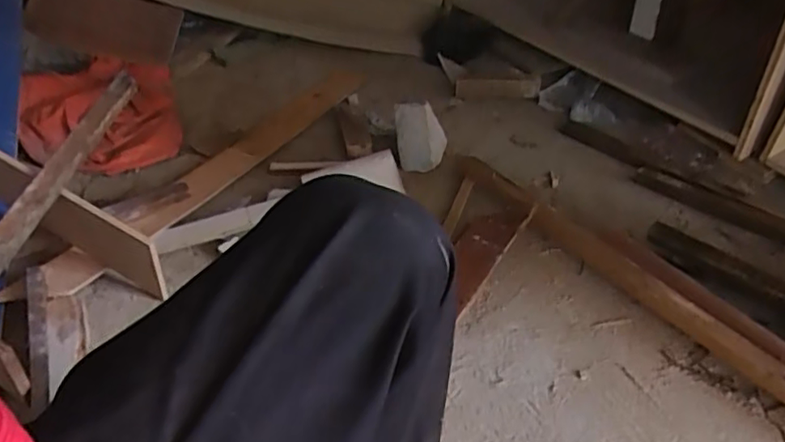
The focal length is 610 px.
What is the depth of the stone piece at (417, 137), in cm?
118.0
